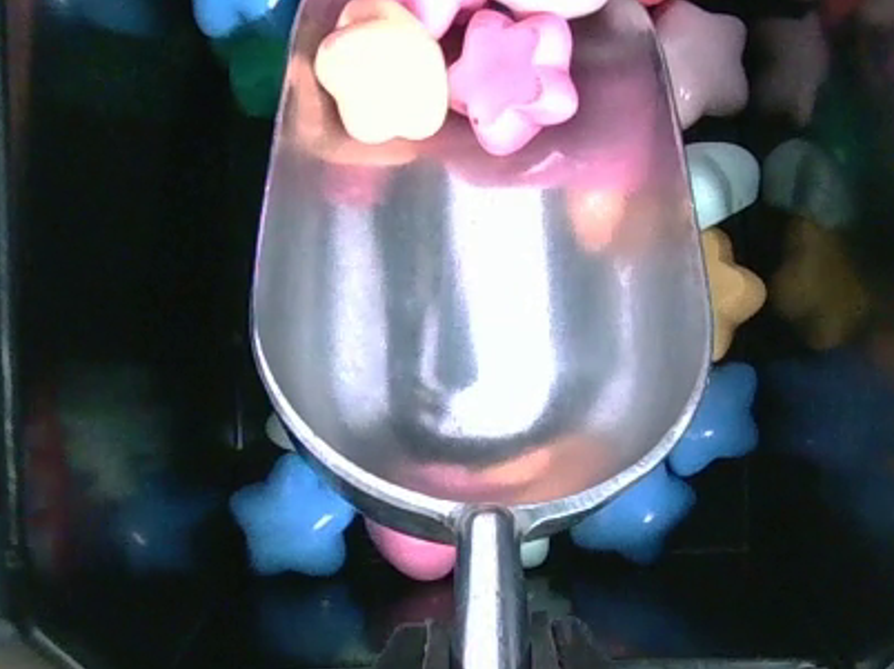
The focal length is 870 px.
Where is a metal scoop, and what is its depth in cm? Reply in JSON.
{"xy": [481, 327], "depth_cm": 11.7}
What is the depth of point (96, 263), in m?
0.112
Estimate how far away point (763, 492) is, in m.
0.153
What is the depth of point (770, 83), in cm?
14.4
